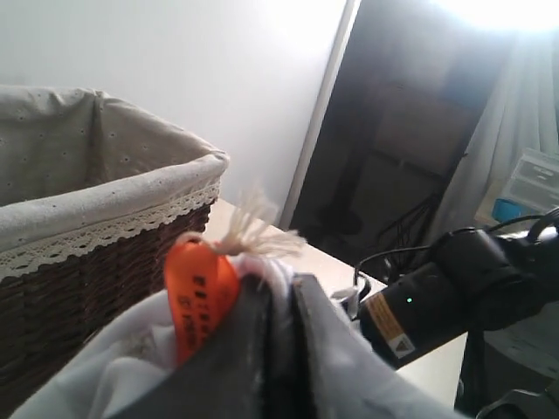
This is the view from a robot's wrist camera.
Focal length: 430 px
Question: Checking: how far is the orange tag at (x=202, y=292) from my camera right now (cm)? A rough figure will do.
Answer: approx. 10 cm

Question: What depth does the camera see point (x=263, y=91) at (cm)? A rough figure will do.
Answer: approx. 122 cm

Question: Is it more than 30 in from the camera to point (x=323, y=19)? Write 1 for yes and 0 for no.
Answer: 1

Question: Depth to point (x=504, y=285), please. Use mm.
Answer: approx. 339 mm

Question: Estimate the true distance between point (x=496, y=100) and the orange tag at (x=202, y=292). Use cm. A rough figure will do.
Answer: approx. 266 cm

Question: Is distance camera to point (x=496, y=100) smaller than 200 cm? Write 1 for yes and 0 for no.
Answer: 0

